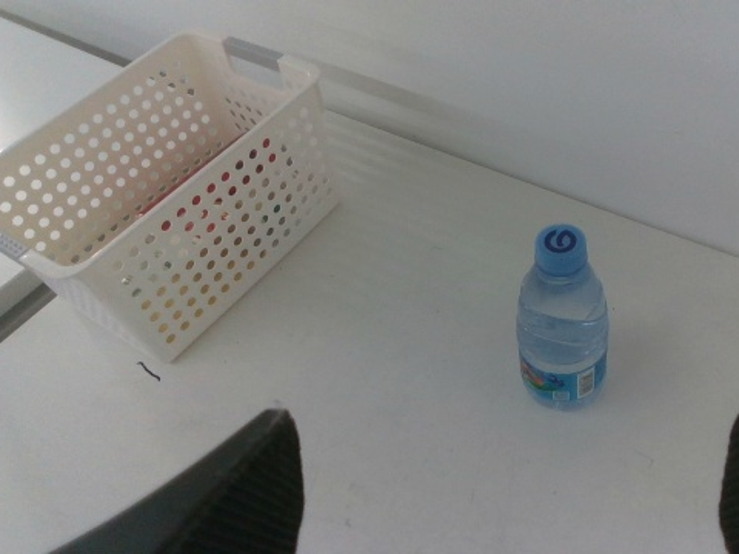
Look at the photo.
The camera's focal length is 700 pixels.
- the bottle_width: 59mm
- camera-to-bottle distance: 432mm
